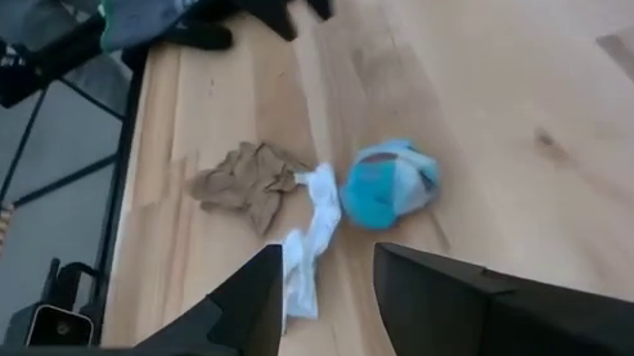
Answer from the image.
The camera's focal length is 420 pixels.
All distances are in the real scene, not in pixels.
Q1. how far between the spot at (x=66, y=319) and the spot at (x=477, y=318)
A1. 28.4 cm.

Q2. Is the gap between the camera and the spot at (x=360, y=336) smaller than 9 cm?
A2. No.

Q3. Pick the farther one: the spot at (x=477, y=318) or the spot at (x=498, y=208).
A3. The spot at (x=498, y=208).

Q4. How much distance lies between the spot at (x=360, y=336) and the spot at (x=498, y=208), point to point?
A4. 9.7 cm.

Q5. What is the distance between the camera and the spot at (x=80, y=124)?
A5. 225.2 cm.

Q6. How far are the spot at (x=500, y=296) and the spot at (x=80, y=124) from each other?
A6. 259.9 cm.

